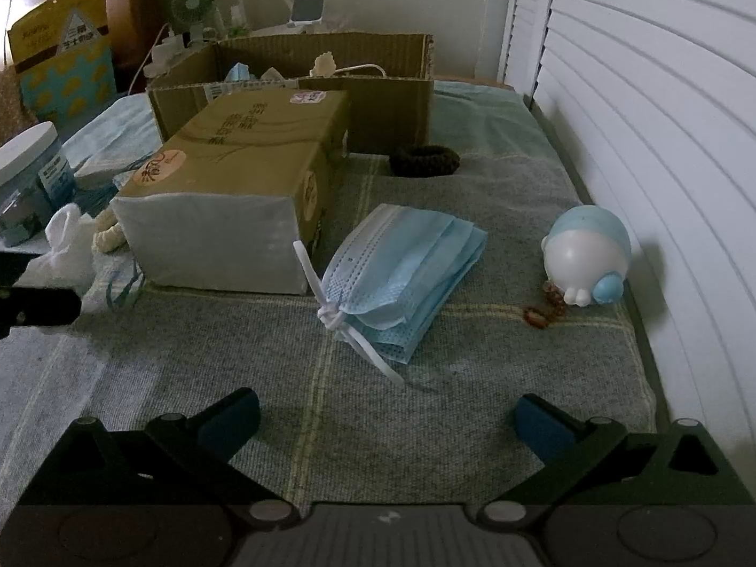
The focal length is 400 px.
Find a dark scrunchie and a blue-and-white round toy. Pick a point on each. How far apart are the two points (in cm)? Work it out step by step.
Dark scrunchie: at (412, 162), depth ≈ 24.5 cm
Blue-and-white round toy: at (588, 244), depth ≈ 16.7 cm
Difference in the image plane ≈ 9.9 cm
Depth difference = 24.5 − 16.7 = 7.8 cm
Straight-line distance = √(difference in the image plane² + depth difference²) = √(9.9² + 7.8²) = 12.6 cm
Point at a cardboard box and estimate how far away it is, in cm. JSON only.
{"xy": [217, 210], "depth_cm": 15.2}
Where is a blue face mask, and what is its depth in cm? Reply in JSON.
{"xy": [383, 290], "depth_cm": 15.7}
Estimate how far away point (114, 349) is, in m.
0.162
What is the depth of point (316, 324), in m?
0.177
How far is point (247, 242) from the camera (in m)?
0.164
